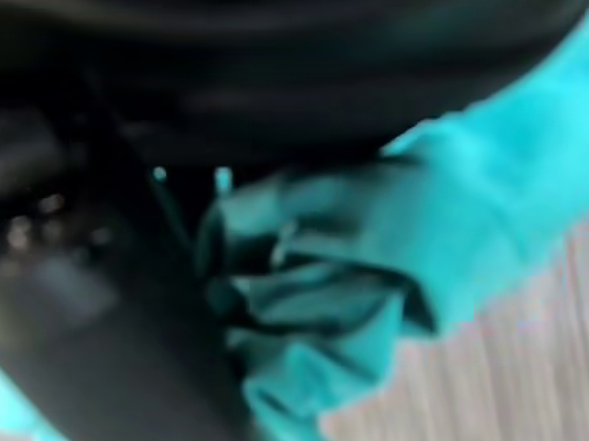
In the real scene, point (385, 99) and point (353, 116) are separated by 6mm, point to point.
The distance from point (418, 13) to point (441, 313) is 55mm.
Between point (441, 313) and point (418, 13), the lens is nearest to point (418, 13).
